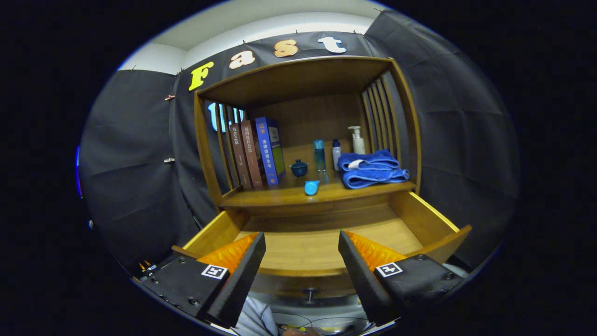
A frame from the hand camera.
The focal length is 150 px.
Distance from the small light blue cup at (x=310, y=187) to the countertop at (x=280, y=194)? The straight-line distance between the countertop at (x=280, y=194) and the small light blue cup at (x=310, y=187) is 9.8cm.
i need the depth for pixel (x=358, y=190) The estimated depth of pixel (x=358, y=190) from the camera is 35.8cm.
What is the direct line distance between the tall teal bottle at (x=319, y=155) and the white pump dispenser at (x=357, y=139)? Measured in 3D, the distance from the tall teal bottle at (x=319, y=155) to the white pump dispenser at (x=357, y=139) is 16.4cm.
